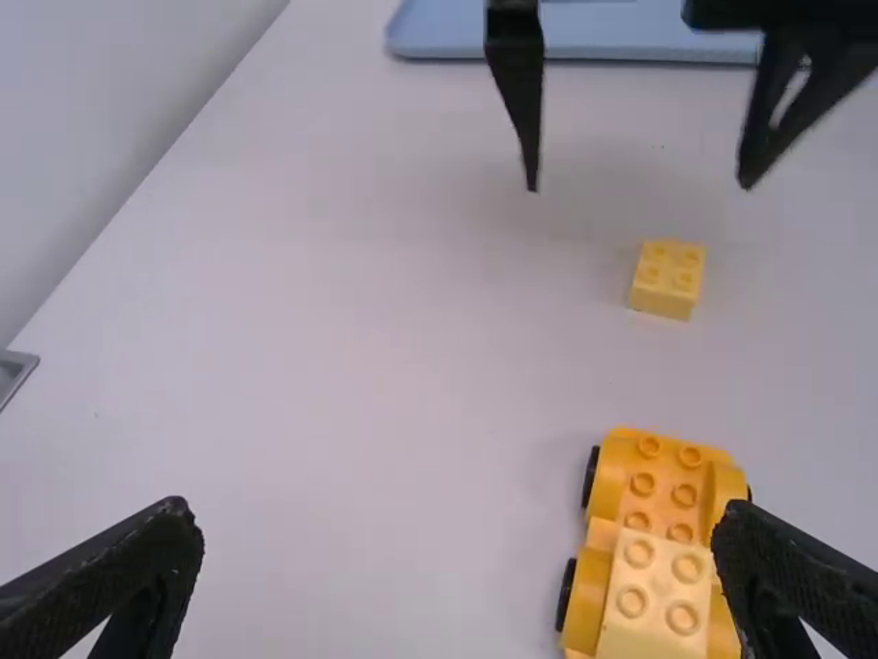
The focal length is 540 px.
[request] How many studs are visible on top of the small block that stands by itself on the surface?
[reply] Four studs
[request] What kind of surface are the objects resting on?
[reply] The objects are resting on a plain, pale, flat surface.
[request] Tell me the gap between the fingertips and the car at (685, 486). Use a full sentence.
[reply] The separation between the fingertips and the car at (685, 486) measures 14.9 cm.
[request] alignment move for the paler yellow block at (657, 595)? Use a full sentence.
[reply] The end effector points straight at the paler yellow block at (657, 595) after shifting 6.8 cm right and 8.2 cm down.
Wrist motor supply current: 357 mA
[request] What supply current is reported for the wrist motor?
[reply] The reported wrist motor supply current is 357 mA.
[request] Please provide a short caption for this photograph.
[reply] Robot grippers above toy building bricks
